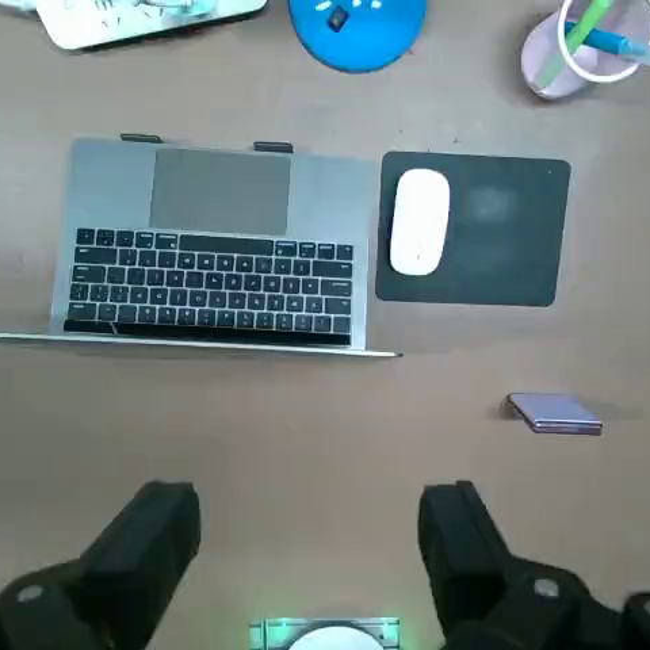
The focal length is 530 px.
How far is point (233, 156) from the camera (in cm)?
52.7
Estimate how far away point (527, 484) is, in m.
0.655
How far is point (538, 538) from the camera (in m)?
0.673
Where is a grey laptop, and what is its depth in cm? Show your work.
Position in the image: (194, 247)
Opposite edges: (62, 237), (368, 257)
Size in pixels = √((368 − 62)² + (257 − 237)²) = 307 px
Real size ≈ 30.1 cm
Depth = focal length × real size ÷ size in pixels = 530 × 30.1 ÷ 307 = 52.0 cm
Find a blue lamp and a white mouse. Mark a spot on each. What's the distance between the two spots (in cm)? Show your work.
Blue lamp: pixel (354, 34), depth ≈ 52.2 cm
White mouse: pixel (423, 202), depth ≈ 54.9 cm
Difference across the image ≈ 17.8 cm
Depth difference = 54.9 − 52.2 = 2.7 cm
Distance = √(difference across the image² + depth difference²) = √(17.8² + 2.7²) = 18.0 cm
